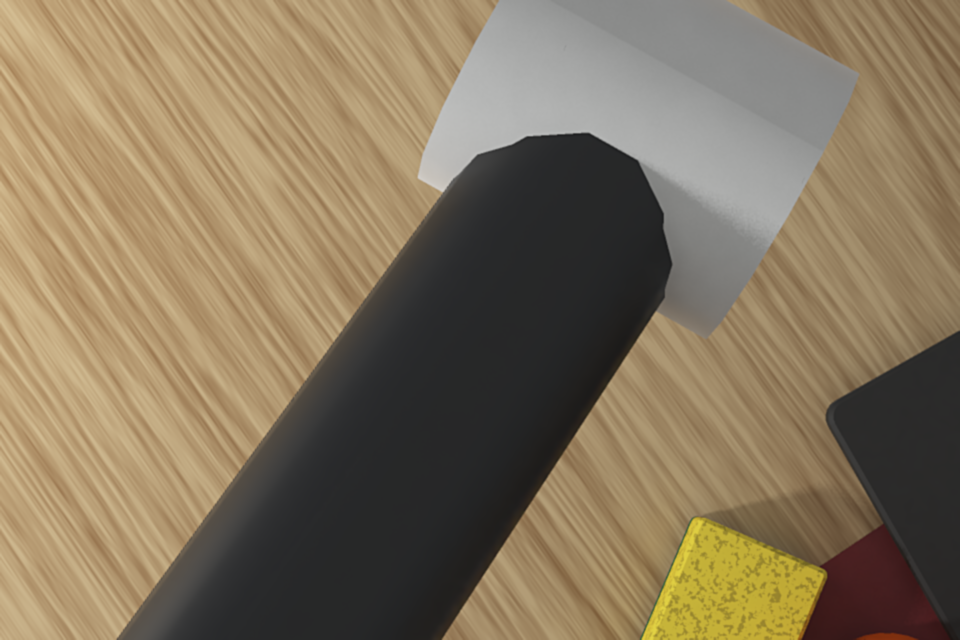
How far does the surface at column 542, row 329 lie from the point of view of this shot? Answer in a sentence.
The z-distance from the camera to the surface at column 542, row 329 is 17.9 inches.
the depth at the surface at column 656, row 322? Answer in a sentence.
The surface at column 656, row 322 lies at roughly 36.7 inches from the camera.
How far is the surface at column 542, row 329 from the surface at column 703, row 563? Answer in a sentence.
The estimated distance from the surface at column 703, row 563 to the surface at column 542, row 329 is 18.0 inches.
